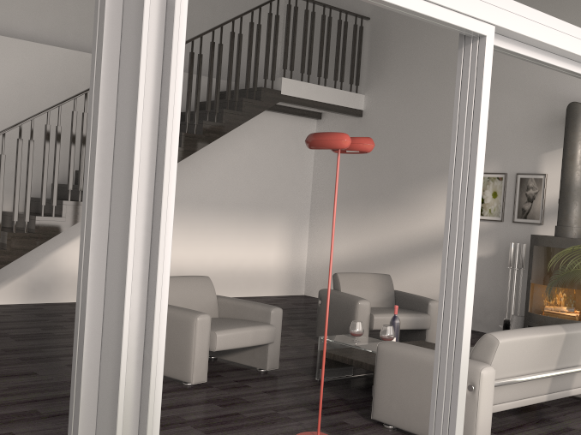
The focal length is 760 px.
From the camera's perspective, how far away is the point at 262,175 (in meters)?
11.0

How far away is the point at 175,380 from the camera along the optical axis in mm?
5680

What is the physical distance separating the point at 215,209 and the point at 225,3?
3.31m

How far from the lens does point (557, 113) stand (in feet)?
27.6

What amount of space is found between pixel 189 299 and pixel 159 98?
406cm

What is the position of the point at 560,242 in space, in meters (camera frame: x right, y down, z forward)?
(2.71, 0.25, 7.49)

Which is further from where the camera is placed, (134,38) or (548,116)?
(548,116)

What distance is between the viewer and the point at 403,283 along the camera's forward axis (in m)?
10.1

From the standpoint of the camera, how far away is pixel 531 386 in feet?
15.5

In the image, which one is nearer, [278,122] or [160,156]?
[160,156]

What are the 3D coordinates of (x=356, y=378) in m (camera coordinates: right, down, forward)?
(0.53, 1.31, 6.14)

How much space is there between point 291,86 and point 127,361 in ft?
26.2

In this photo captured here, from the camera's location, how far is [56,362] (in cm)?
603

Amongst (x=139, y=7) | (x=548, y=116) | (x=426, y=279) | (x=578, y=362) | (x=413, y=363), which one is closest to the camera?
(x=139, y=7)

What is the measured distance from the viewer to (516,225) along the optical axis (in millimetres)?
8744

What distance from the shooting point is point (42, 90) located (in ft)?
29.3

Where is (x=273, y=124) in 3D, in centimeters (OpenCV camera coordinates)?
(-24, -135, 1106)

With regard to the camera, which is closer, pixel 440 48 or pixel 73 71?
pixel 73 71

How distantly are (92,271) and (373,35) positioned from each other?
29.6 ft

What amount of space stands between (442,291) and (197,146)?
6.10 metres

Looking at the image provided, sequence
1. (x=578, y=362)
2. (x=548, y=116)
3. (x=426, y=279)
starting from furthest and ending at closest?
(x=426, y=279) → (x=548, y=116) → (x=578, y=362)

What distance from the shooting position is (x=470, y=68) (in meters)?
3.34

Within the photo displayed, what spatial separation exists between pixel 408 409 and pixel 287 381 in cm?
149
